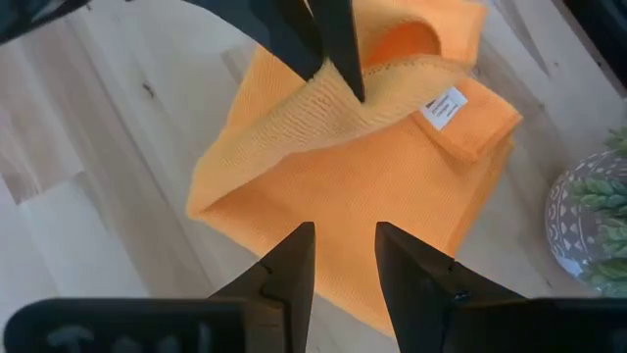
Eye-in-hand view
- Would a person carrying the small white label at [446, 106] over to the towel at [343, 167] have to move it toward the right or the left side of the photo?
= left
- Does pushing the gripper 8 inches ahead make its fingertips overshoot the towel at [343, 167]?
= Yes
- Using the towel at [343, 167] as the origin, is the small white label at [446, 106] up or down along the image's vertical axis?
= up
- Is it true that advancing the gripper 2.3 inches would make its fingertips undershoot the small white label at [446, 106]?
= Yes
